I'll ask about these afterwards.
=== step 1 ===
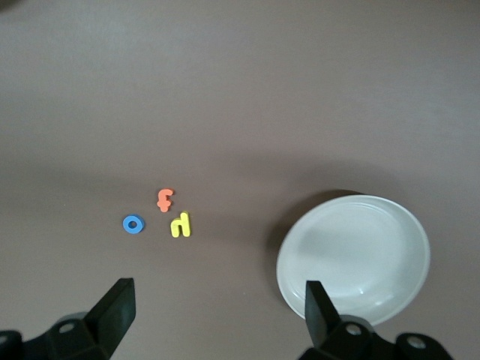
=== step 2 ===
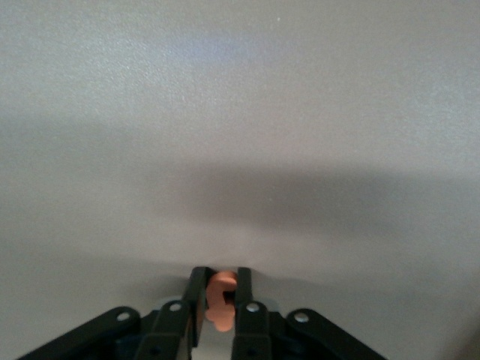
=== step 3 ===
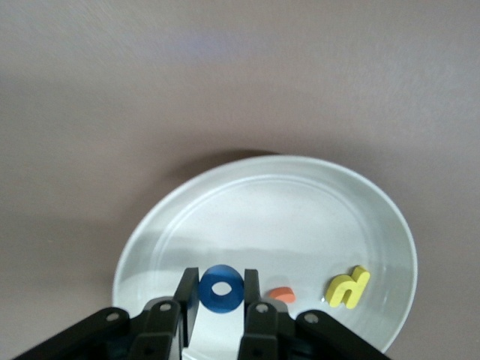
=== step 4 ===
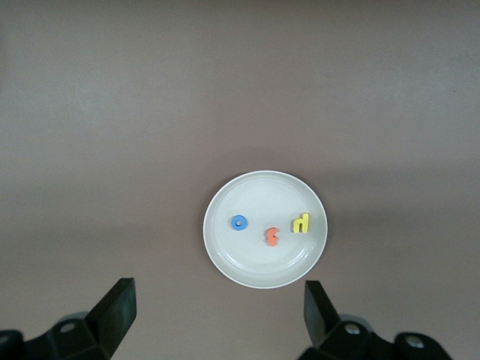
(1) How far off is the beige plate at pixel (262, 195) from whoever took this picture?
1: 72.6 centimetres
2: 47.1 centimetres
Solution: 2
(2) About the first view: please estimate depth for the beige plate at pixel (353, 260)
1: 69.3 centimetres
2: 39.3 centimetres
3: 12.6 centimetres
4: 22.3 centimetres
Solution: 2
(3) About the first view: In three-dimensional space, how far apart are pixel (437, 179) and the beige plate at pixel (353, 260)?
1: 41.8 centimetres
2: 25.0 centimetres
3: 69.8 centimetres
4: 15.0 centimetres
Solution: 4
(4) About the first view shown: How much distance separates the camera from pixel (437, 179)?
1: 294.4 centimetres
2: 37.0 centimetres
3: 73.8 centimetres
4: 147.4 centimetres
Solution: 2
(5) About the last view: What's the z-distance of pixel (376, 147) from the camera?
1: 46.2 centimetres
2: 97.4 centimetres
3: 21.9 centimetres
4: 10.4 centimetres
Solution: 1
